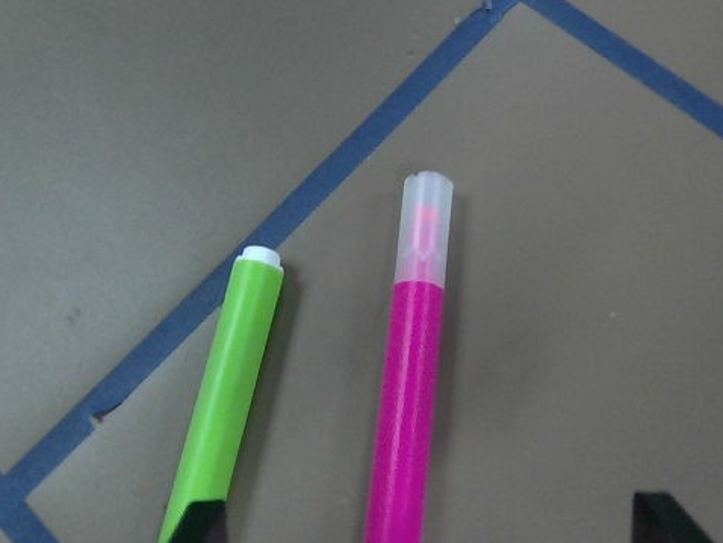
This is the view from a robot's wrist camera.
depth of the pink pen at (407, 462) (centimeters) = 19.6
